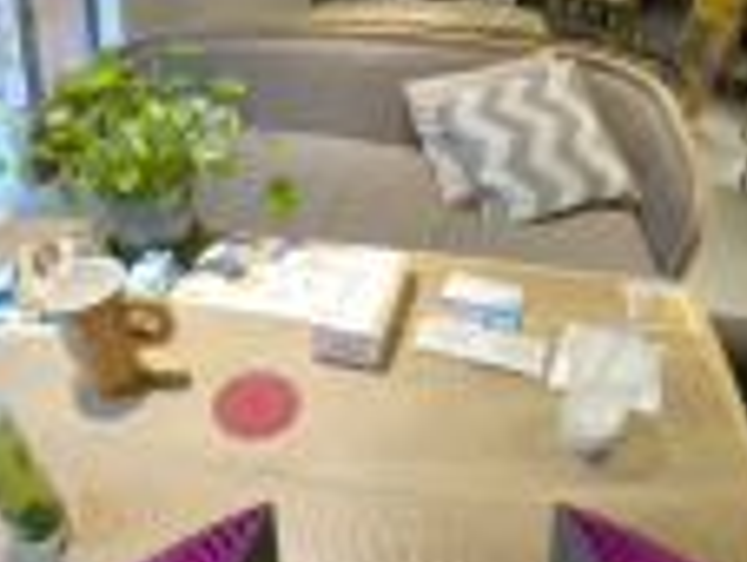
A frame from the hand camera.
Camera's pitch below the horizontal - 36°
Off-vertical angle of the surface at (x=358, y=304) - 89°
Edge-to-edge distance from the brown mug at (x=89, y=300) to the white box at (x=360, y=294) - 5.4in
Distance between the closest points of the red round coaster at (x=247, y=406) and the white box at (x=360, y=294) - 1.8in
